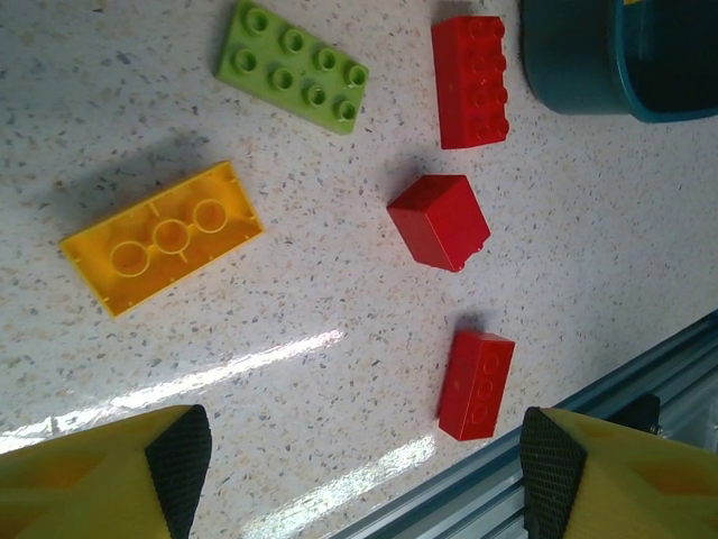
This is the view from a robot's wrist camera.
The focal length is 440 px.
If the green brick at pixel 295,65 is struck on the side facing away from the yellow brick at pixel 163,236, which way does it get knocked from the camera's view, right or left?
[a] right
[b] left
b

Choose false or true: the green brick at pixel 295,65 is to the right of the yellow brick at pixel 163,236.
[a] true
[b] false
a

